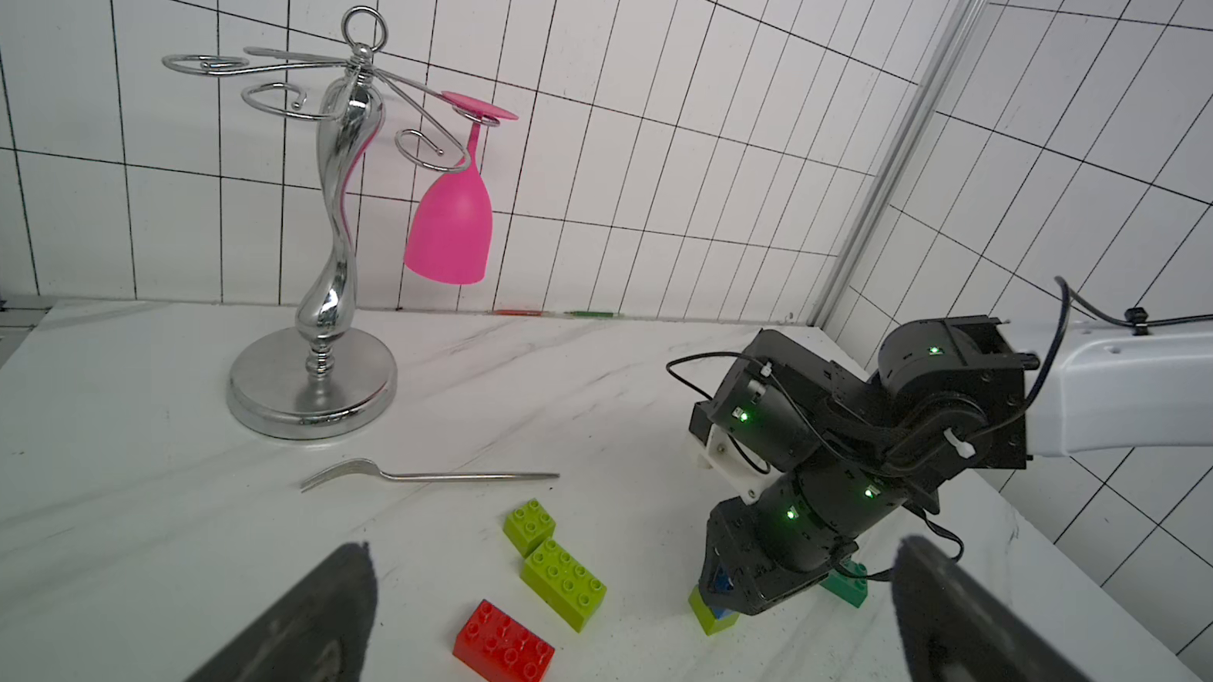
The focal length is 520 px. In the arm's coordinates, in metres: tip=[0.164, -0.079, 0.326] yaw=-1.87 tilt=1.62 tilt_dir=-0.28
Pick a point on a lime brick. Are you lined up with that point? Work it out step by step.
Lime brick: pixel (556, 576)
Where the gripper would land if lowered vertically: below the picture
Error right in the picture ≈ 0.041 m
Error up in the picture ≈ 0.214 m
Picture right, in the arm's axes = (cos(yaw), sin(yaw)) = (cos(-1.87), sin(-1.87)) = (-0.295, -0.956)
Picture up, in the arm's axes = (-sin(yaw), cos(yaw)) = (0.956, -0.295)
Move = error right × picture right + error up × picture up = 0.041 × (-0.295, -0.956) + 0.214 × (0.956, -0.295) = (0.192, -0.102) m
New position = tip + move = (0.164, -0.079) + (0.192, -0.102) = (0.356, -0.181) m
Length of the move = √(0.192² + (-0.102)²) = 0.217 m
Lined up (within 0.02 m)? 0.217 ≥ 0.02, so no
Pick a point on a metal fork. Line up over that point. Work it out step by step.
Metal fork: pixel (356, 467)
Where the gripper would land if lowered vertically: below the picture
Error right in the picture ≈ -0.143 m
Error up in the picture ≈ 0.280 m
Picture right, in the arm's axes = (cos(yaw), sin(yaw)) = (cos(-1.87), sin(-1.87)) = (-0.295, -0.956)
Picture up, in the arm's axes = (-sin(yaw), cos(yaw)) = (0.956, -0.295)
Move = error right × picture right + error up × picture up = -0.143 × (-0.295, -0.956) + 0.280 × (0.956, -0.295) = (0.310, 0.054) m
New position = tip + move = (0.164, -0.079) + (0.310, 0.054) = (0.474, -0.025) m
Length of the move = √(0.310² + 0.054²) = 0.315 m
Already lined up (within 0.02 m)? 0.315 ≥ 0.02, so no
